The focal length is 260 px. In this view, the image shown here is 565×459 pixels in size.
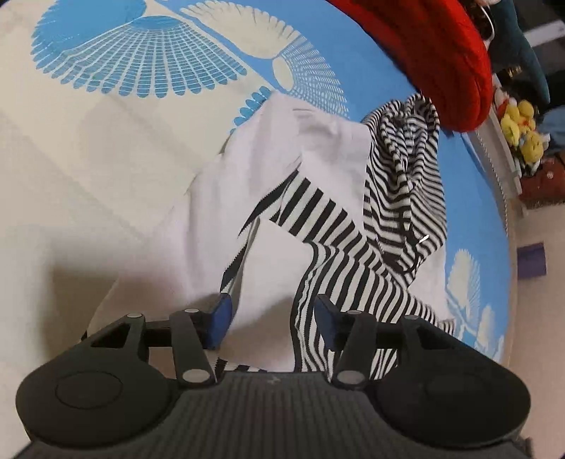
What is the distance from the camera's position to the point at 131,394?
0.05 meters

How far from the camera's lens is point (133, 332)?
7.8 cm

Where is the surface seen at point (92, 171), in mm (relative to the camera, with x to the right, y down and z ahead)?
(-134, -47, 156)

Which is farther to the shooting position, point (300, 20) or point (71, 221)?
point (300, 20)

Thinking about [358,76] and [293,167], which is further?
[358,76]

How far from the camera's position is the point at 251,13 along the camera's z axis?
0.906ft

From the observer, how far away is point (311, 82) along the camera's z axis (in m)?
0.30

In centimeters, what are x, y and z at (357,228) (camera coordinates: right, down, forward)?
(8.9, -0.8, 27.5)

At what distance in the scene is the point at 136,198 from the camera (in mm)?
173

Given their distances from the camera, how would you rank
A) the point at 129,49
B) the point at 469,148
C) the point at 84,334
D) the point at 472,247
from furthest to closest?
the point at 469,148 → the point at 472,247 → the point at 129,49 → the point at 84,334

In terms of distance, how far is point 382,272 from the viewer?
0.951 ft

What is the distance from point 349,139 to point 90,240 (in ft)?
0.87

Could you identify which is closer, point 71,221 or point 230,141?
point 71,221

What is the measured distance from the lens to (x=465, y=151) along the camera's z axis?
0.68 m

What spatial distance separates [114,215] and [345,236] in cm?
21.1

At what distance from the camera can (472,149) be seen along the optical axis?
725 millimetres

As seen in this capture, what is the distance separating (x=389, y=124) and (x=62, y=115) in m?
0.43

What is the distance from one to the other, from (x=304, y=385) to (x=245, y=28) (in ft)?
1.21

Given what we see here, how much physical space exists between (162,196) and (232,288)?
3.38 inches

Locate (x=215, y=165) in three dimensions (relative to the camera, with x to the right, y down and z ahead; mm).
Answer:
(-48, -57, 205)

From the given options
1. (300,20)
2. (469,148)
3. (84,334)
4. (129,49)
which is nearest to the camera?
(84,334)

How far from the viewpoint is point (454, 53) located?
375 millimetres

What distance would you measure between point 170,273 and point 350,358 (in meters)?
0.14
